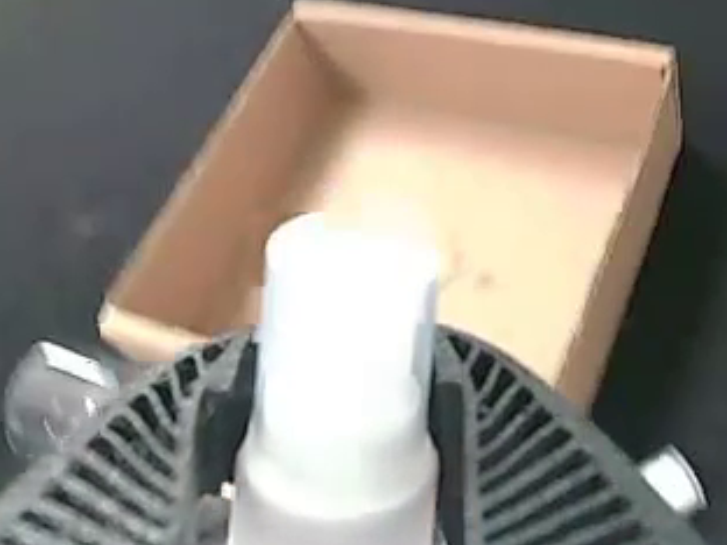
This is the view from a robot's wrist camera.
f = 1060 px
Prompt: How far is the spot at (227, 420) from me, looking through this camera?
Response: 11.9cm.

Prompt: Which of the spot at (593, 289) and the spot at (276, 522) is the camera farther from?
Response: The spot at (593, 289).

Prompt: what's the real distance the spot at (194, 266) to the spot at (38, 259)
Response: 8.3cm.

